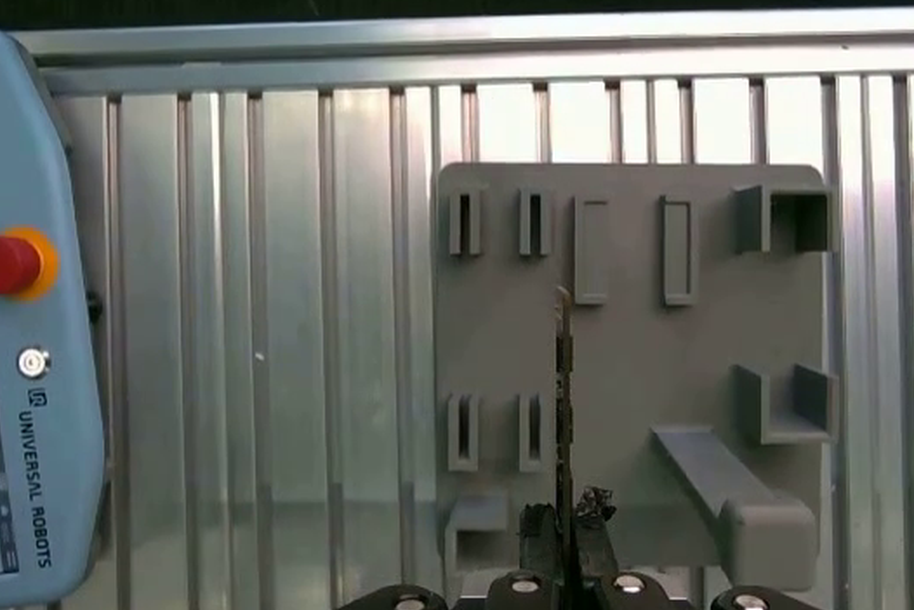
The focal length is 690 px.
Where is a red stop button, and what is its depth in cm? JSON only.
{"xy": [4, 265], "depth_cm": 32.2}
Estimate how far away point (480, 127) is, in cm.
37.9
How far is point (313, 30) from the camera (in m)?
0.379
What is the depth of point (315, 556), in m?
0.379
